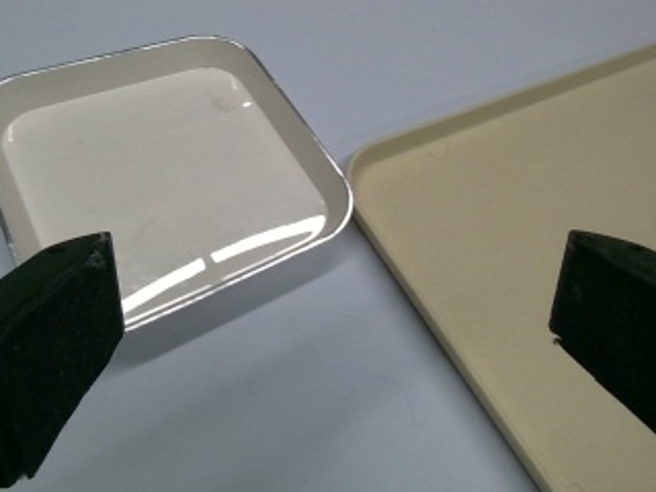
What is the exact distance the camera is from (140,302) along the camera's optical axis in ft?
0.625

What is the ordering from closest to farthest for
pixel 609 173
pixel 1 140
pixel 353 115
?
1. pixel 1 140
2. pixel 353 115
3. pixel 609 173

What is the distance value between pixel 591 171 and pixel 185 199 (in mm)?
253

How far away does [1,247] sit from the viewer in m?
0.188

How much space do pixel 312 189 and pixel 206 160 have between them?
5.8 cm

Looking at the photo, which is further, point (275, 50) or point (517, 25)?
point (517, 25)

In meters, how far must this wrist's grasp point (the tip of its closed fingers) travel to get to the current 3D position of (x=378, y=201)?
0.135

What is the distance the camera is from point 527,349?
220mm

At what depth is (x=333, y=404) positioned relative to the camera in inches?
7.43

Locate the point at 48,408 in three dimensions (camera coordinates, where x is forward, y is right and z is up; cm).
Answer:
(6.7, -4.4, -2.5)

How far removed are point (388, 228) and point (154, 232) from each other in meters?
0.117

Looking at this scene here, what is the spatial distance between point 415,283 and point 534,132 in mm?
157

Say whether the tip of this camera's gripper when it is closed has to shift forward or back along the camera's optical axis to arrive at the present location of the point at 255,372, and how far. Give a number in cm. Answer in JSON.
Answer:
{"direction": "forward", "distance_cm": 7.6}

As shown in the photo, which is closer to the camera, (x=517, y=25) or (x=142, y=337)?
(x=142, y=337)

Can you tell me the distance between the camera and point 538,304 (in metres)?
0.234

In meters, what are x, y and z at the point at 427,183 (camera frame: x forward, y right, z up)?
(0.257, 0.056, 0.036)

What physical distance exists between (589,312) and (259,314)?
0.140 meters

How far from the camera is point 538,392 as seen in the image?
0.210 metres

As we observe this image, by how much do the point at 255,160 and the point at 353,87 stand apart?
91 millimetres

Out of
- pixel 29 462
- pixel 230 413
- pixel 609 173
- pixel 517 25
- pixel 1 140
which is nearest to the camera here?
pixel 29 462

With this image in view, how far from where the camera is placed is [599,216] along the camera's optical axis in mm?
275

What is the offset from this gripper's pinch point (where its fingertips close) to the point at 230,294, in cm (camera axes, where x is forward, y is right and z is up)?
(9.0, -4.9, -2.0)

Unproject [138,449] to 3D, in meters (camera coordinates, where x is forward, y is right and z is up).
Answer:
(0.164, -0.072, -0.077)

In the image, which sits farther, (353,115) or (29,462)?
(353,115)

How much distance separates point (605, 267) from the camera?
0.271 ft

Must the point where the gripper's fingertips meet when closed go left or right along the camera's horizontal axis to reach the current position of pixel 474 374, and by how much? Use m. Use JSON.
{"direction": "right", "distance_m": 0.060}

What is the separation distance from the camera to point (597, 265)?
8.4 centimetres
